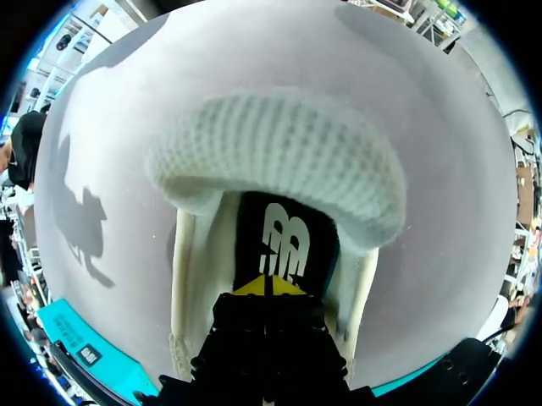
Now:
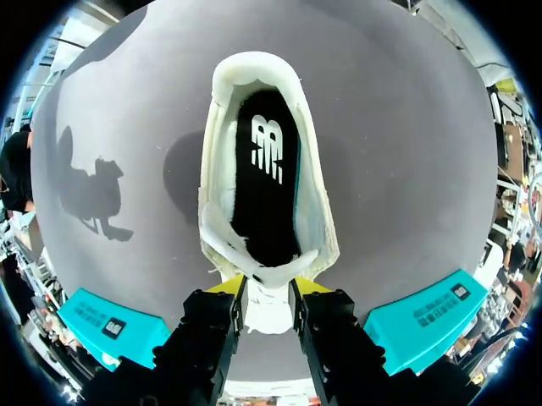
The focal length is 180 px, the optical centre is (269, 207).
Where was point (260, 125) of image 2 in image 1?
[278, 220]
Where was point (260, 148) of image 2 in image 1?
[273, 254]
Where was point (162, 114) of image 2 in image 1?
[153, 159]
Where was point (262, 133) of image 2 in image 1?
[279, 232]
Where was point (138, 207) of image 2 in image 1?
[120, 262]
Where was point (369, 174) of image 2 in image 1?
[403, 272]
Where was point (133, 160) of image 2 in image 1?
[118, 207]
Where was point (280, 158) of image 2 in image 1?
[300, 274]
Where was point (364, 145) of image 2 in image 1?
[405, 237]
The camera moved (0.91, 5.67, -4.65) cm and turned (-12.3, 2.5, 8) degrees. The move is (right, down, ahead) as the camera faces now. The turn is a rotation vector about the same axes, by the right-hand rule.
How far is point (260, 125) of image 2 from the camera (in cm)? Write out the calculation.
Match in image 1: (278, 220)
Lens distortion: too large to triangulate
Depth ≈ 14.0 cm
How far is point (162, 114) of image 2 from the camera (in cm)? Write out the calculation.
Match in image 1: (153, 159)
Lens distortion: too large to triangulate
Depth ≈ 17.1 cm
